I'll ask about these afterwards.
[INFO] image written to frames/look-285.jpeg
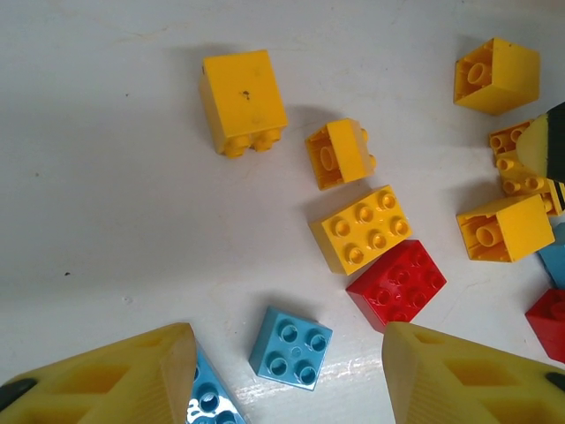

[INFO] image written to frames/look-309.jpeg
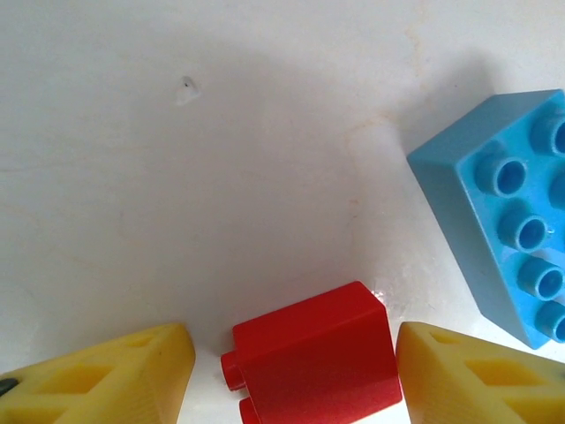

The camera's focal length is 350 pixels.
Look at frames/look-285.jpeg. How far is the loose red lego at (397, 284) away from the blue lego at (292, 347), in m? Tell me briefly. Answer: Close to 0.068 m.
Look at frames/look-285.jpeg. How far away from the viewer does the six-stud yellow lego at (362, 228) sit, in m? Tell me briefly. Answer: 0.187 m, roughly.
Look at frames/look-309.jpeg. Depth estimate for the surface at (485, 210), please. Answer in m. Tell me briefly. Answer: Close to 0.082 m.
